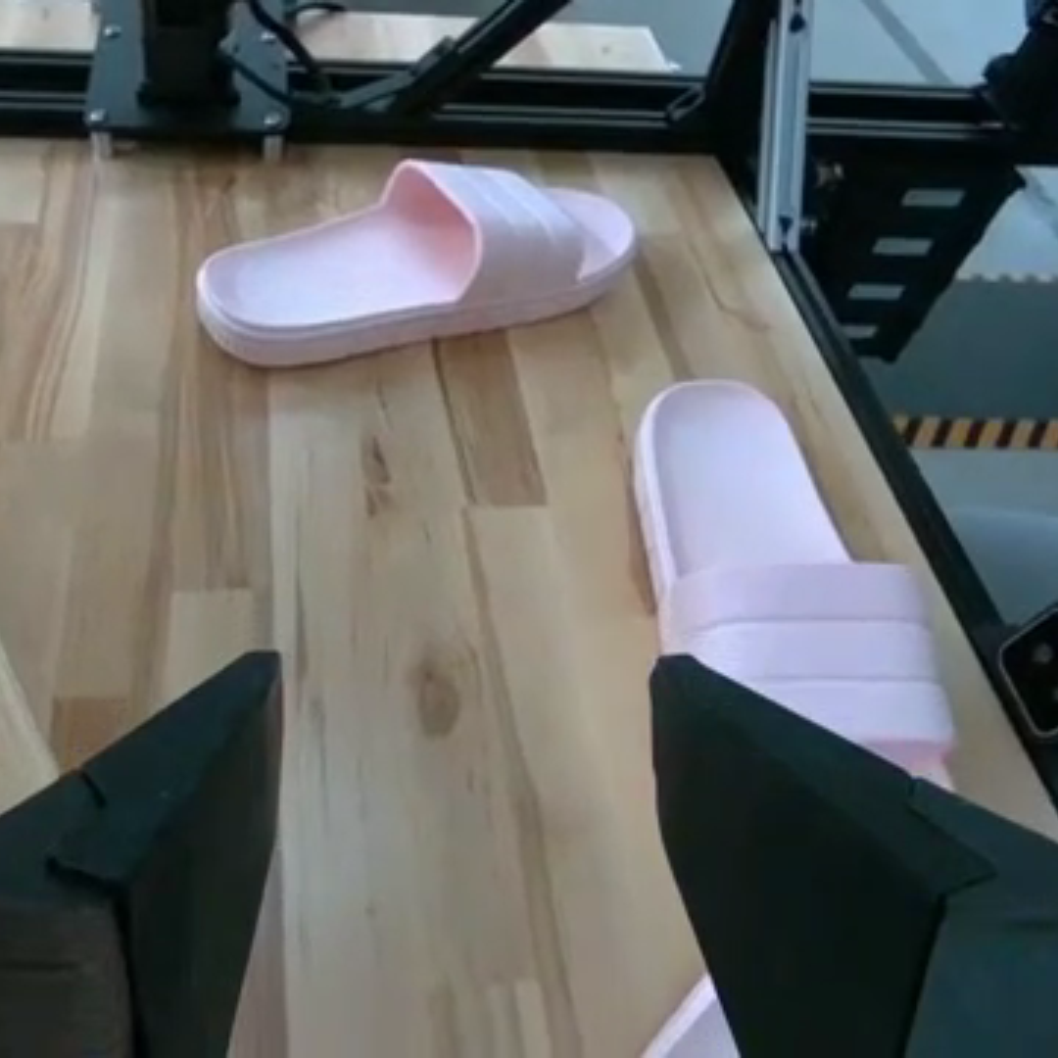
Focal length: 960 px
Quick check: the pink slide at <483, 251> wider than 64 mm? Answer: yes
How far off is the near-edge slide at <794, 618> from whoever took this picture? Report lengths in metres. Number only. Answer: 0.366
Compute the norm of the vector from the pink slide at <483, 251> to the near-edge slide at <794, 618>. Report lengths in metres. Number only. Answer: 0.240
